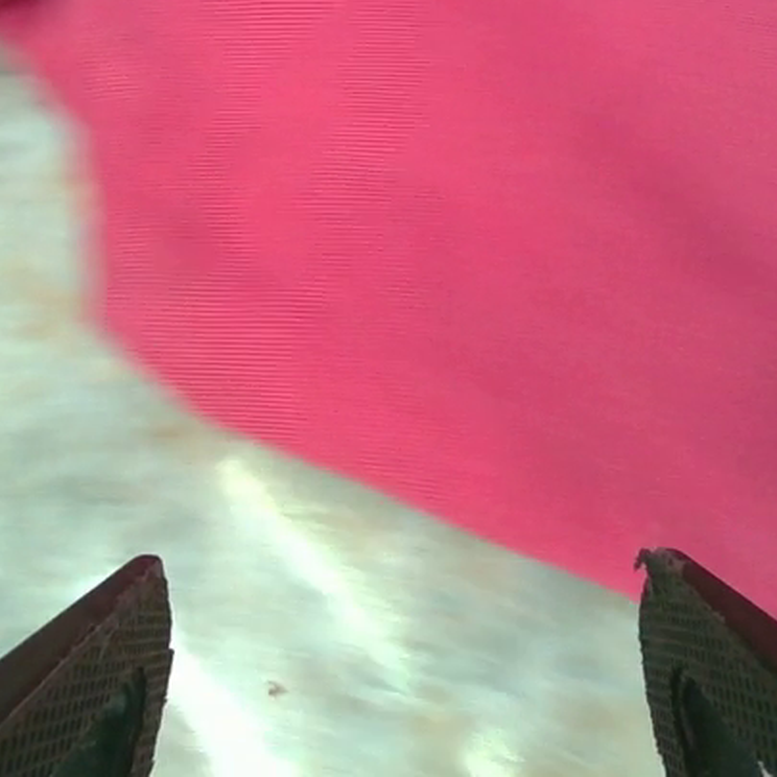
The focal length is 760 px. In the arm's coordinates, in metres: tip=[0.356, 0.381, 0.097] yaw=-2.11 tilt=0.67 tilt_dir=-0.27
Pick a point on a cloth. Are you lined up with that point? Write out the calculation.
Cloth: pixel (547, 192)
Spot straight below the gripper: (481, 535)
Gap right in the image ≈ 0.019 m
Gap up in the image ≈ 0.083 m
Image right, in the arm's axes = (cos(yaw), sin(yaw)) = (cos(-2.11), sin(-2.11)) = (-0.513, -0.858)
Image up, in the arm's axes = (-sin(yaw), cos(yaw)) = (0.858, -0.513)
Move = gap right × image right + gap up × image up = 0.019 × (-0.513, -0.858) + 0.083 × (0.858, -0.513) = (0.061, -0.059) m
Target = tip + move = (0.356, 0.381) + (0.061, -0.059) = (0.417, 0.322) m
Distance to move = √(0.061² + (-0.059)²) = 0.085 m
Lined up (within 0.02 m)? 0.085 ≥ 0.02, so no
